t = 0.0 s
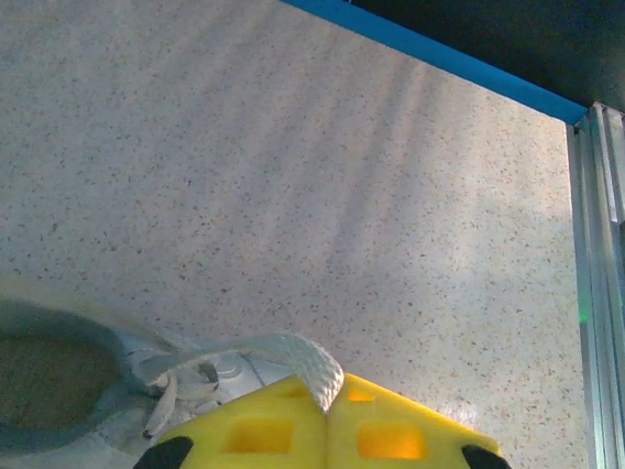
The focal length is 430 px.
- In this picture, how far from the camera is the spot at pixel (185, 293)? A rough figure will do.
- 30 cm
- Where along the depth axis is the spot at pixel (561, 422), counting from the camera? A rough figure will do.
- 31 cm
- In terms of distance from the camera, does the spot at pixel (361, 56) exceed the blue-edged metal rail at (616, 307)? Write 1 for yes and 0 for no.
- 1
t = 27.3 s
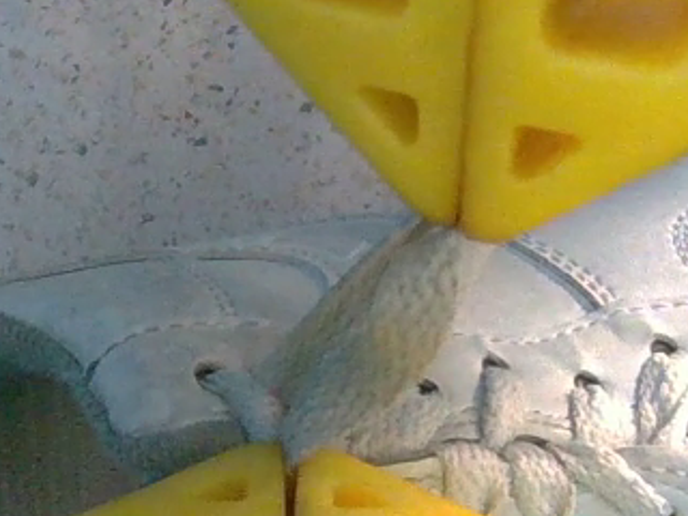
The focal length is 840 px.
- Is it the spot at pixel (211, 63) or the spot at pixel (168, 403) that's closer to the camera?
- the spot at pixel (168, 403)
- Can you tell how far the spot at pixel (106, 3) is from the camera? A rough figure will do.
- 25 cm
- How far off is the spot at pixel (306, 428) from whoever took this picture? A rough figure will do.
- 9 cm
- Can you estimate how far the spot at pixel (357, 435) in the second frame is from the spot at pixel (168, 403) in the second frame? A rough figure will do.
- 2 cm
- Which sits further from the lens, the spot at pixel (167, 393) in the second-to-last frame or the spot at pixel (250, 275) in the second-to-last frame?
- the spot at pixel (250, 275) in the second-to-last frame
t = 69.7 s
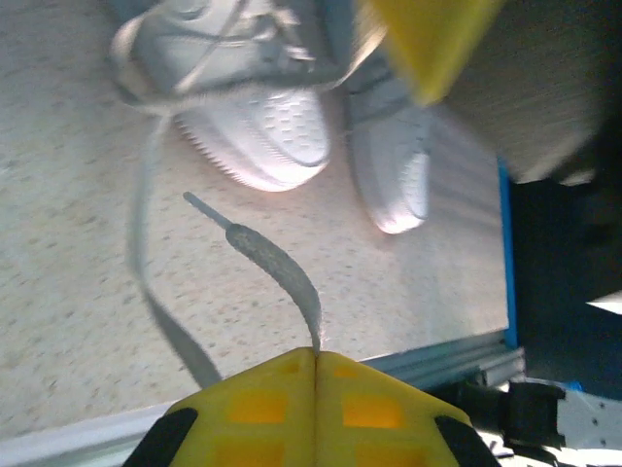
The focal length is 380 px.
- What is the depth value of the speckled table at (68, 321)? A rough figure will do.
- 21 cm
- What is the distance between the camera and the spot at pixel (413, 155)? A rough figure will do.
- 38 cm
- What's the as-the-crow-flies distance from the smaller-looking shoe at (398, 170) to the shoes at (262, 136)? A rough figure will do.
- 17 cm
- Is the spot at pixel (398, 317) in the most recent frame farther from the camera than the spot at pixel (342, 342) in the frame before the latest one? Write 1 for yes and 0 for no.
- 1
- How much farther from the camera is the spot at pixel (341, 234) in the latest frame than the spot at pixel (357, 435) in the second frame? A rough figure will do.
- 29 cm
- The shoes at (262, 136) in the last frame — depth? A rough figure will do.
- 27 cm
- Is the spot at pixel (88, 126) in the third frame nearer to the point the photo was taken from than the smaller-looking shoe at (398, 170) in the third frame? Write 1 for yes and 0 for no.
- 1
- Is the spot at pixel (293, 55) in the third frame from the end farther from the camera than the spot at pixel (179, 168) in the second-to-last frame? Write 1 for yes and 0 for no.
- 1
